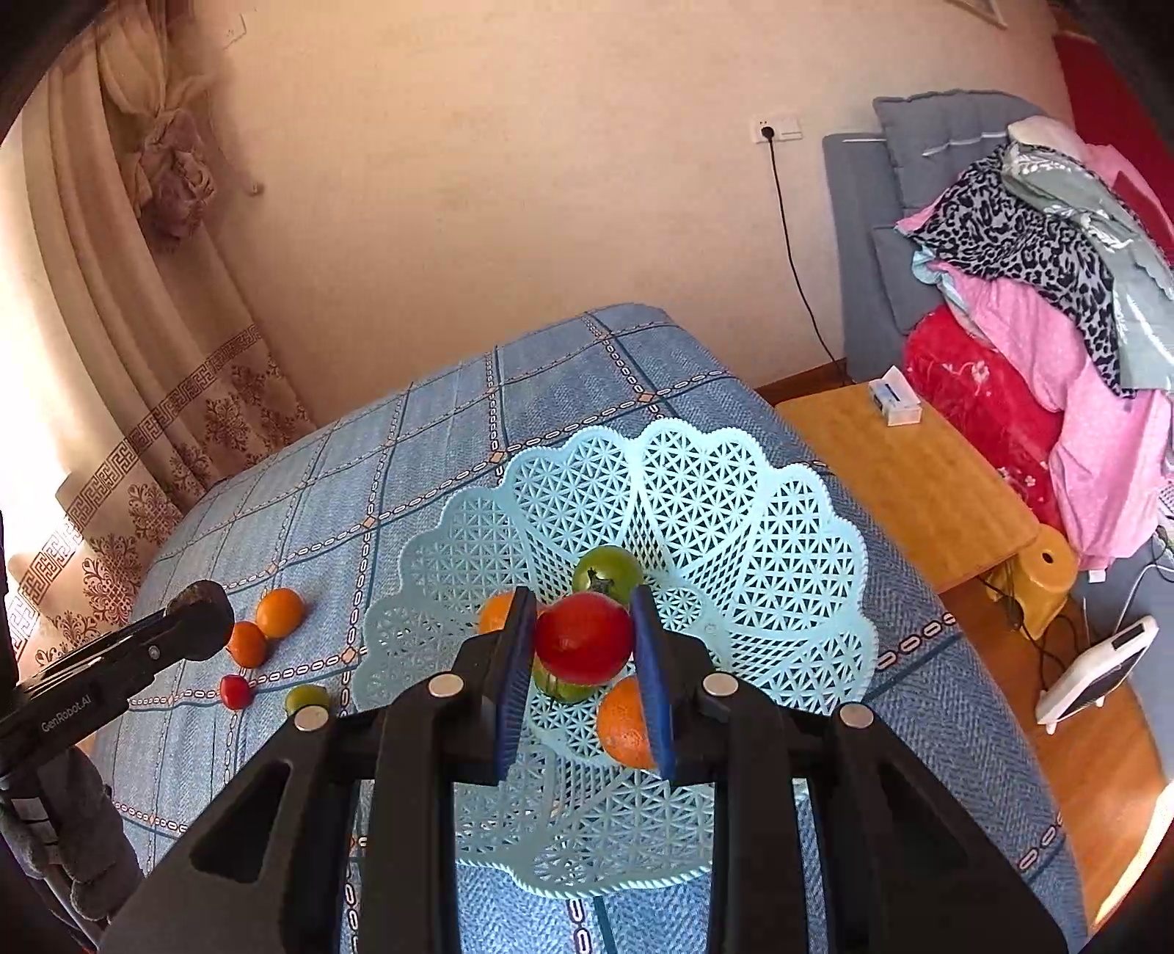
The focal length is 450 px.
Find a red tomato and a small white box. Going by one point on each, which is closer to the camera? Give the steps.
Red tomato: pixel (585, 637), depth: about 10.3 cm
Small white box: pixel (894, 395), depth: about 82.2 cm
Comparison: 10.3 < 82.2
Closer: red tomato
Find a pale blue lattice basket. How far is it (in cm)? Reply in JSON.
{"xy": [748, 555], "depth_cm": 19.3}
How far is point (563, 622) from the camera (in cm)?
10.6
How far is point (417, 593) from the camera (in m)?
0.215
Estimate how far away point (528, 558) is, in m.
0.244
